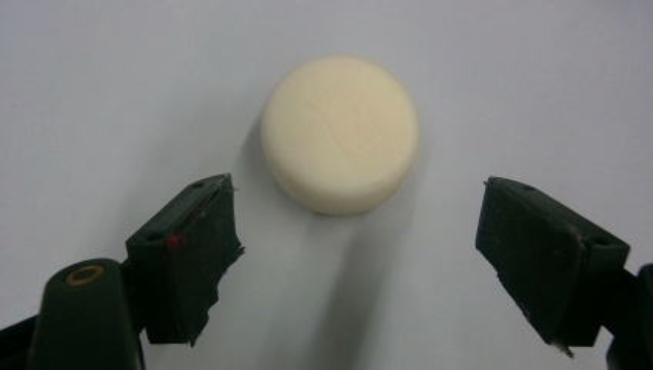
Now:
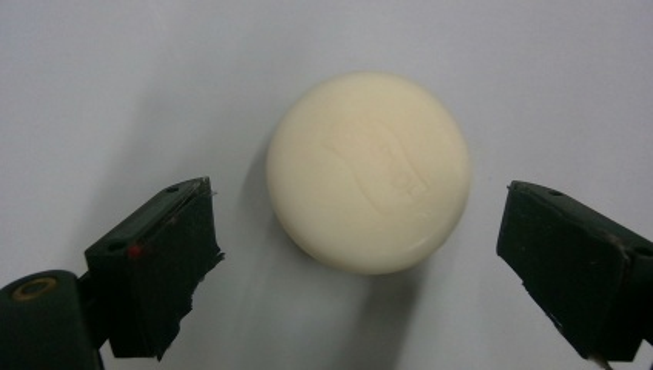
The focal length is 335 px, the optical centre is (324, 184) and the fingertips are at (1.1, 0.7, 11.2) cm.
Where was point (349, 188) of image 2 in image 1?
[324, 135]
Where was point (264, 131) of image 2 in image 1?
[260, 107]
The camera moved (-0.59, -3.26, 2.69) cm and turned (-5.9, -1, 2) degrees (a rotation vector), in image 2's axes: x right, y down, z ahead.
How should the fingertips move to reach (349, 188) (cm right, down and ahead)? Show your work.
Same point in image 1: (324, 135)
Lens distortion: small
With the camera's turn undone = (324, 135) rotated by (5.9, 1, -2) degrees = (328, 99)
Parallax in y = 99 - 188 = -89 px
Pixels from centre = 99 - 184 = -85 px
Depth = (focal length × move down - pixels from centre × move ahead) / parallax = (335 × (-3.26) - (-85) × 2.69) / (-89) = (-1092.1 - (-228.65)) / (-89) = -863.45 / (-89) = 9.7 cm
Right of the camera = (x - centre x) × depth / focal length = (349 - 324) × 9.7 / 335 = 0.7 cm
Down from the camera = (y - centre y) × depth / focal length = (188 - 184) × 9.7 / 335 = 0.1 cm
Offset = (right, down, depth) - fingertips = (0.7, 0.1, 9.7) - (1.1, 0.7, 11.2) = (-0.4, -0.6, -1.5) cm
Is that point where the fingertips would close? maybe
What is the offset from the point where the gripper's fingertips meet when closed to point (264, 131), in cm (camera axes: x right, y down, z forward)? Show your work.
Same point in image 1: (260, 107)
Lens distortion: small
With the camera's turn undone = (260, 107) rotated by (5.9, 1, -2) degrees = (261, 72)
Parallax in y = 72 - 131 = -59 px
Pixels from centre = 72 - 184 = -112 px
Depth = (focal length × move down - pixels from centre × move ahead) / parallax = (335 × (-3.26) - (-112) × 2.69) / (-59) = (-1092.1 - (-301.28)) / (-59) = -790.82 / (-59) = 13.4 cm
Right of the camera = (x - centre x) × depth / focal length = (264 - 324) × 13.4 / 335 = -2.4 cm
Down from the camera = (y - centre y) × depth / focal length = (131 - 184) × 13.4 / 335 = -2.1 cm
Offset = (right, down, depth) - fingertips = (-2.4, -2.1, 13.4) - (1.1, 0.7, 11.2) = (-3.5, -2.8, 2.2) cm
Is that point where the fingertips would close? no
